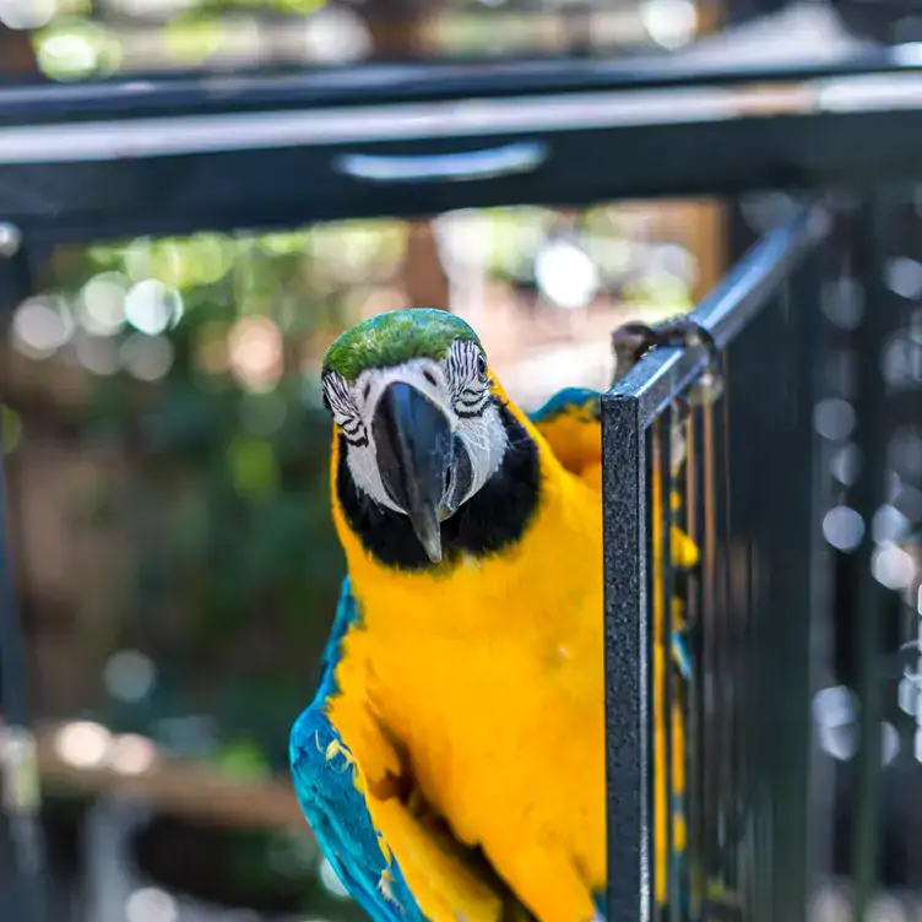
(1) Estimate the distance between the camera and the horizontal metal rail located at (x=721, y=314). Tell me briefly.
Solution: Somewhere near 34.0 inches.
